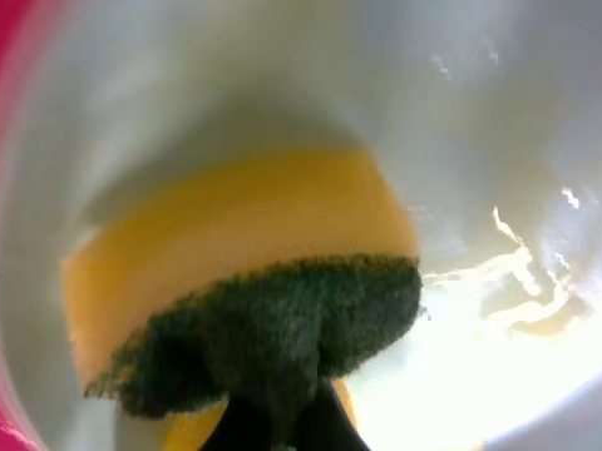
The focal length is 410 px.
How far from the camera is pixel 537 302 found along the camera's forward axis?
104mm

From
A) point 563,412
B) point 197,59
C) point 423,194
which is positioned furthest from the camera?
point 563,412

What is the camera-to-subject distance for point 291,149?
7.1 centimetres

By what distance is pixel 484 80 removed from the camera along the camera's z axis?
0.070m

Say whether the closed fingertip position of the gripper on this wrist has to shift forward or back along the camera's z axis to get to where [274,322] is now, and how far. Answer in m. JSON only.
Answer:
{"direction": "back", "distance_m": 0.024}

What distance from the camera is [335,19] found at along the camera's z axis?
0.062 metres

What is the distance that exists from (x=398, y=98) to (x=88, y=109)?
5.0cm

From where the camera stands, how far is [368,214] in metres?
0.076

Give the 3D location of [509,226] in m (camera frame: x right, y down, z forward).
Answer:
(0.046, 0.000, 0.090)

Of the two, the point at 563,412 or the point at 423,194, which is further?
the point at 563,412

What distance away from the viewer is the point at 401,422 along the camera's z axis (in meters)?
0.116

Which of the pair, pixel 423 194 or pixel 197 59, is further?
pixel 423 194

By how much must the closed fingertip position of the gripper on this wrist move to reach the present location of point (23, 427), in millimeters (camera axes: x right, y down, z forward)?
(-66, 17, 4)

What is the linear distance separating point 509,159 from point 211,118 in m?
0.058

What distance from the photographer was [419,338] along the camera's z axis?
0.103 metres

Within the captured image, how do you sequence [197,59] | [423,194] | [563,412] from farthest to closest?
[563,412]
[423,194]
[197,59]

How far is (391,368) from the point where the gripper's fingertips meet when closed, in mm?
29

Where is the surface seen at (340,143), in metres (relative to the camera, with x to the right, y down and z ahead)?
(0.007, -0.014, 0.072)

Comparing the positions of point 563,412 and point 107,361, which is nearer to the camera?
point 107,361

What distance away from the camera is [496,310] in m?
0.102

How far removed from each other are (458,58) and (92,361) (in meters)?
0.087

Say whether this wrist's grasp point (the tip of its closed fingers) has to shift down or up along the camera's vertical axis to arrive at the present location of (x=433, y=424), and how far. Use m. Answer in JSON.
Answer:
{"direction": "down", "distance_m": 0.024}

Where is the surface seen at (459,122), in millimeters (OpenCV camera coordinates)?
(29, -19, 74)

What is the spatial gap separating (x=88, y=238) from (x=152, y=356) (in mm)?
25

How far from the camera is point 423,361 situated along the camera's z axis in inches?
4.20

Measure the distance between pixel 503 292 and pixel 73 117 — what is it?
0.323ft
